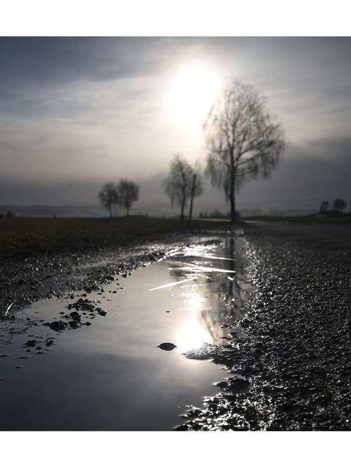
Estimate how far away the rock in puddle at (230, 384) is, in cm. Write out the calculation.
Opposite edges: (216, 383), (248, 386)
Actual size: about 29.3 cm
Apparent size = sqrt((248 - 216)^2 + (386 - 383)^2) = 32 px
Focal length: about 420 px
Distance from the camera = focal length * actual size / apparent size = 420 * 29.3 / 32 = 384.6 cm
